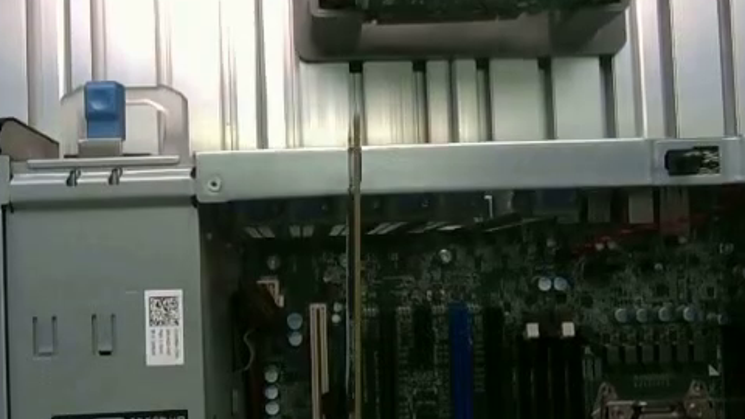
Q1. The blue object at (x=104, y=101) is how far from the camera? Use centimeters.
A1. Seen from the camera, the blue object at (x=104, y=101) lies at a depth of 21.3 cm.

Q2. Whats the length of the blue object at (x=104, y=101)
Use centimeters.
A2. At full length, the blue object at (x=104, y=101) measures close to 1.9 cm.

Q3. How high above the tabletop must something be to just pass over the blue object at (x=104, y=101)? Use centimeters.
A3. Measured up from the tabletop, the highest point of the blue object at (x=104, y=101) is at 16.2 cm.

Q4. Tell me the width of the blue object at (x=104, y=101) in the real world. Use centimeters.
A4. Measured across, the blue object at (x=104, y=101) comes to 1.4 cm.

